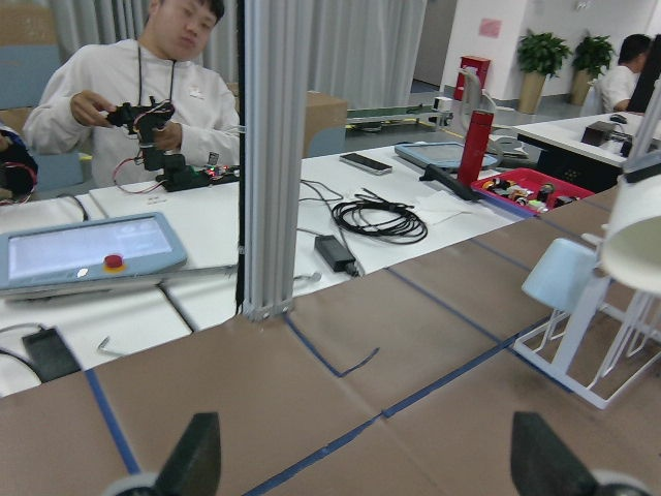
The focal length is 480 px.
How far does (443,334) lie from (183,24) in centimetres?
118.6

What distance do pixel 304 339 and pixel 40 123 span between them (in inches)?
44.50

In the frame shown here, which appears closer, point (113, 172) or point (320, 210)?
point (320, 210)

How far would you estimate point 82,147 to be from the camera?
1.348 meters

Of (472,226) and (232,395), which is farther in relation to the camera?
(472,226)

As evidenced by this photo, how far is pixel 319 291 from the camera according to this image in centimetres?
74.1

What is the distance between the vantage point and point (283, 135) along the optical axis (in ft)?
1.770

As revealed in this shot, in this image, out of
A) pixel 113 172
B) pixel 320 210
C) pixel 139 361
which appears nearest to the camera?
pixel 139 361

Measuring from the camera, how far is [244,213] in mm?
586

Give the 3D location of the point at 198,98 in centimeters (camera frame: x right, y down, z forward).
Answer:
(-42.5, -47.9, 151.7)

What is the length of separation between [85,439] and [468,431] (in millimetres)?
406

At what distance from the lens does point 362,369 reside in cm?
60.7

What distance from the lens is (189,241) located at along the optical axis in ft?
3.210

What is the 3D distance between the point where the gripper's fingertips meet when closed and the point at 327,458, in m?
0.366

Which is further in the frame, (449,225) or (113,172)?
(113,172)

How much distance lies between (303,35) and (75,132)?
3.401ft

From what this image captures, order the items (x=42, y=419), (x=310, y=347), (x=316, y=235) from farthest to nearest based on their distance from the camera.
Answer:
(x=316, y=235) → (x=310, y=347) → (x=42, y=419)

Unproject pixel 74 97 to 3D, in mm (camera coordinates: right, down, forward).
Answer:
(-665, -392, 1231)

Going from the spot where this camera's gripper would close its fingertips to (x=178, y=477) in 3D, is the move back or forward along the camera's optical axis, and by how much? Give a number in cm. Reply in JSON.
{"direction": "back", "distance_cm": 5.0}

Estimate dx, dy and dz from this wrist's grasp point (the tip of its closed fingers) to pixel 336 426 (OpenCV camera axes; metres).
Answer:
(-0.009, 0.137, 0.367)

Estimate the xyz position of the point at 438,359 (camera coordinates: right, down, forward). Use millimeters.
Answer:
(141, 146, 642)

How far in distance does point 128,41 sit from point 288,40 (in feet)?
3.872

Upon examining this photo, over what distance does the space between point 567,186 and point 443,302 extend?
2.990 ft

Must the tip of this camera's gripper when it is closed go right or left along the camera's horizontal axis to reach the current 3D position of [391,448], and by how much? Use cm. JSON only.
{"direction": "right", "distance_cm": 5.0}

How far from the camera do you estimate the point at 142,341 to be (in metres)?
0.704

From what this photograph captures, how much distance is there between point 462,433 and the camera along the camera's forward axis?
1.769 ft

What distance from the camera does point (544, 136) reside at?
82.83 inches
